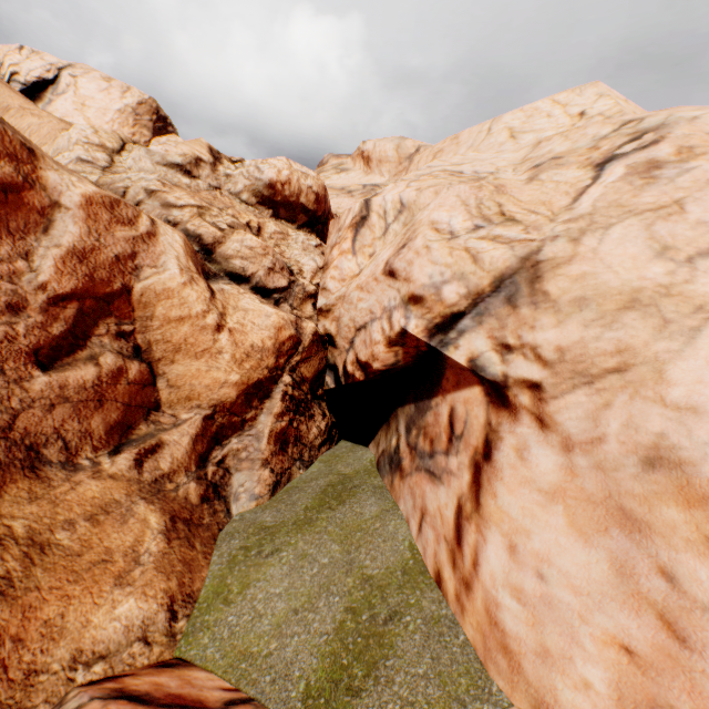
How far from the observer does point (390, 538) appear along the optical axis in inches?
318

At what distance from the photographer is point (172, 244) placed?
7742 millimetres

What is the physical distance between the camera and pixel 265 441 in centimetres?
1009

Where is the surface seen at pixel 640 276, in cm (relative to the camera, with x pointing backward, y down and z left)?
(-509, -112, -411)

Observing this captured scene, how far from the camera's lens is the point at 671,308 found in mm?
4570

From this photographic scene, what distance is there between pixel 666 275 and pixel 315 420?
9.62m

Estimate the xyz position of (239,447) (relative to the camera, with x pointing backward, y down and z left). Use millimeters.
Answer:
(-9898, 2583, 3202)

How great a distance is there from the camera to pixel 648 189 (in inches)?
245

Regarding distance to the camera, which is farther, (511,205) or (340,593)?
(511,205)

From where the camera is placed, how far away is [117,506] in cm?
684

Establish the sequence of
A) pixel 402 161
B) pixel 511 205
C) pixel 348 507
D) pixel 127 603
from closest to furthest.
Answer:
pixel 127 603 < pixel 511 205 < pixel 348 507 < pixel 402 161

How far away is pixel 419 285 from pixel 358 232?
388 cm

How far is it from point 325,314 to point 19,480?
788cm

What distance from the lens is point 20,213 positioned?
573 centimetres

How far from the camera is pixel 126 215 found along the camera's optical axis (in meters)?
7.07

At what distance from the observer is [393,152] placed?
2803cm

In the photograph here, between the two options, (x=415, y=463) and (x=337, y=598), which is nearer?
(x=337, y=598)

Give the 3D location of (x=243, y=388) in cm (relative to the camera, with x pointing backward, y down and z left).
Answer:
(-921, 88, 289)

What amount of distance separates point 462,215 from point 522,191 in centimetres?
158

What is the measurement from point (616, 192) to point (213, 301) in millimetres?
8535

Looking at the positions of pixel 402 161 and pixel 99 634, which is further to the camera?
pixel 402 161

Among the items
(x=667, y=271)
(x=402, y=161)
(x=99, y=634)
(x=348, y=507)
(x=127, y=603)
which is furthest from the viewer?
(x=402, y=161)

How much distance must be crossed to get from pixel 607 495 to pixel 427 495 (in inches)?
159
